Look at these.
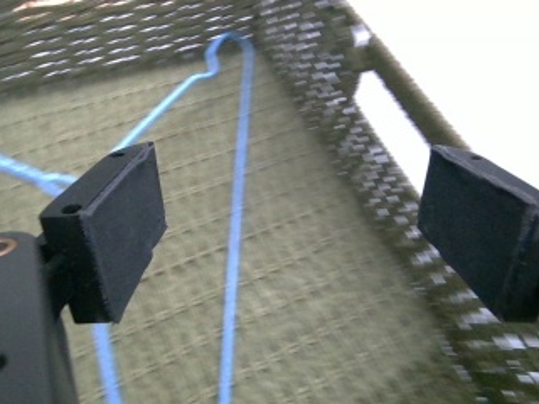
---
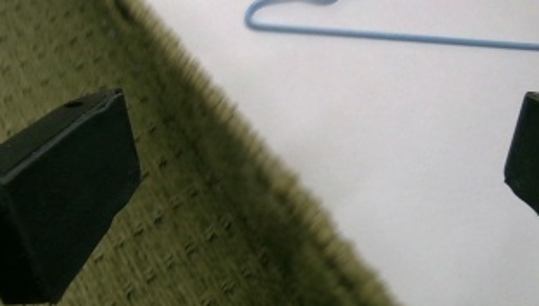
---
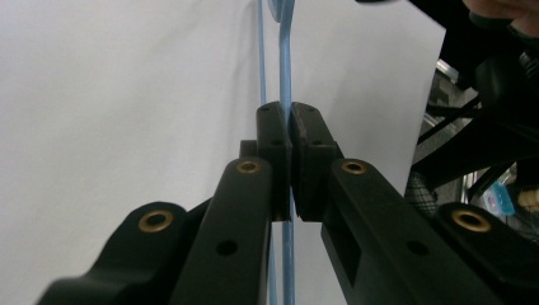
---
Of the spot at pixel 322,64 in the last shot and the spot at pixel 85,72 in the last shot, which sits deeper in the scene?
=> spot at pixel 322,64 in the last shot
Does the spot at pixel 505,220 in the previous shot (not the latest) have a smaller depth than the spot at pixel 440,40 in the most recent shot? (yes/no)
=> yes
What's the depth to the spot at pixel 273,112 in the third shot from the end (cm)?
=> 30.7
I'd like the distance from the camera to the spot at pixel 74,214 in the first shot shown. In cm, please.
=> 7.0
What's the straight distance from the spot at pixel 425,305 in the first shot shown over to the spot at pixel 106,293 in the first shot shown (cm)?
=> 22.1
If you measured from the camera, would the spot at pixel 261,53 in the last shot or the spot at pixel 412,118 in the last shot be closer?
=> spot at pixel 261,53 in the last shot
